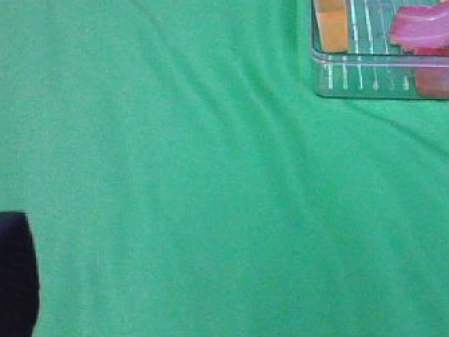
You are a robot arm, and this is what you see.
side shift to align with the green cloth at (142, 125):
10 cm left
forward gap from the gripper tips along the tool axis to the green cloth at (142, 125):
30 cm
